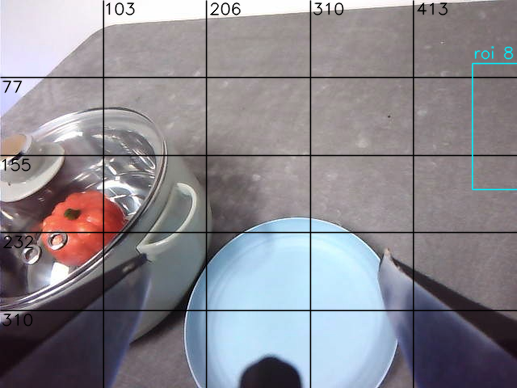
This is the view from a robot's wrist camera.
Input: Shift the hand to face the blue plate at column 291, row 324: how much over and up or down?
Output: 1.0 in to the right and 6.7 in down
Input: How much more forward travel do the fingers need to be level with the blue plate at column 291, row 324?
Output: 6.4 in
